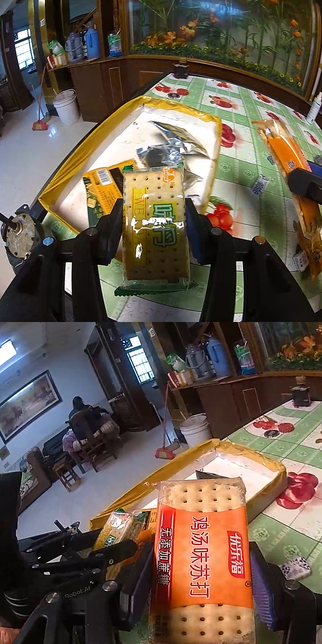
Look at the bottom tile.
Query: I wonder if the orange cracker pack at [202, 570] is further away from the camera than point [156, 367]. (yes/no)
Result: No
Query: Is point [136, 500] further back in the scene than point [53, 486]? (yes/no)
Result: No
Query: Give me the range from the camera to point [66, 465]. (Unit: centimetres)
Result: 324 centimetres
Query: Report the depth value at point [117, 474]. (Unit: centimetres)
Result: 277 centimetres
